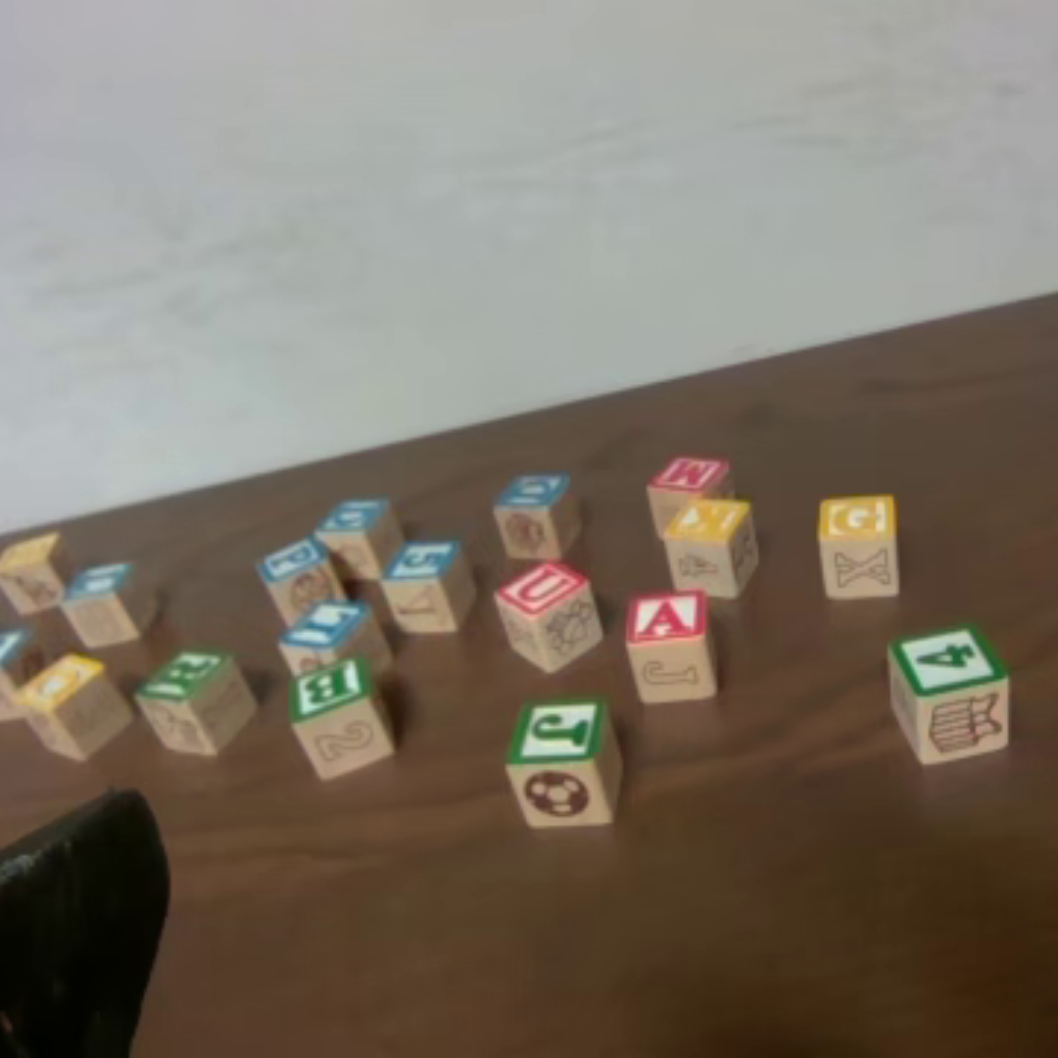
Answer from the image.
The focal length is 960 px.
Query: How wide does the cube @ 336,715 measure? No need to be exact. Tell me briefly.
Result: Close to 32 millimeters.
